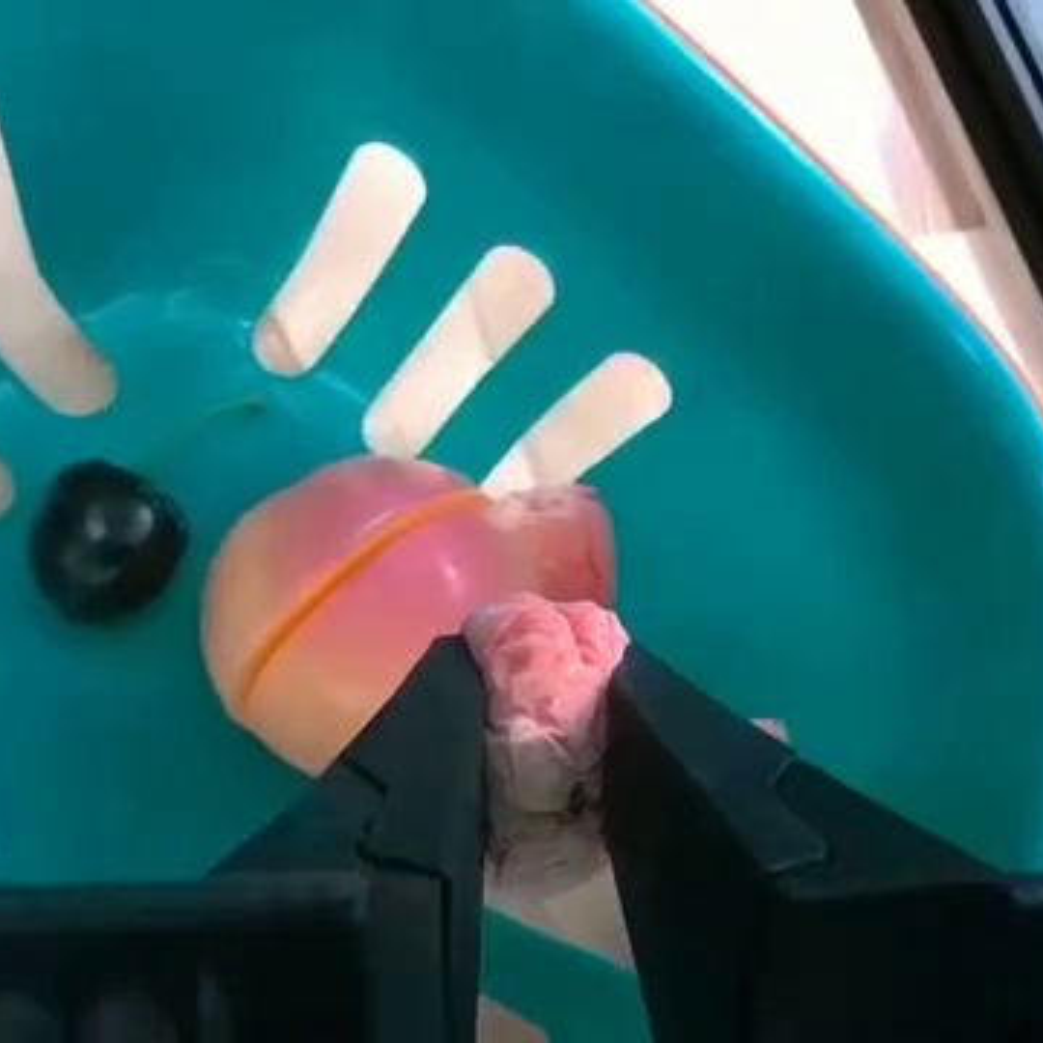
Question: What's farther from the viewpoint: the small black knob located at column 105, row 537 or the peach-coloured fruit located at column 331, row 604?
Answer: The small black knob.

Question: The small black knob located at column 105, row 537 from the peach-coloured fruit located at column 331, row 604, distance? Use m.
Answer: 0.048 metres.

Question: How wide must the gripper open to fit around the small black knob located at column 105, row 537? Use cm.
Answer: 2.3 centimetres.

